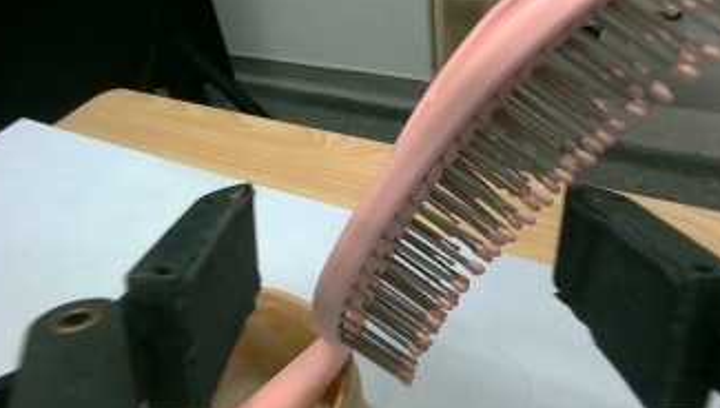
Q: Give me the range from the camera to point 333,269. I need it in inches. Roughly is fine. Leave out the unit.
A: 4
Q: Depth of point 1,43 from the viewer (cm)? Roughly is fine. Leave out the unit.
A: 111
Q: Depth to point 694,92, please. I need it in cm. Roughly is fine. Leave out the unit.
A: 138
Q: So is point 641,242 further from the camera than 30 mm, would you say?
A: yes
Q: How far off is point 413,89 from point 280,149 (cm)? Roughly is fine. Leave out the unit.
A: 110
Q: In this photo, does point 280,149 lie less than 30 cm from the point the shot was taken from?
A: no
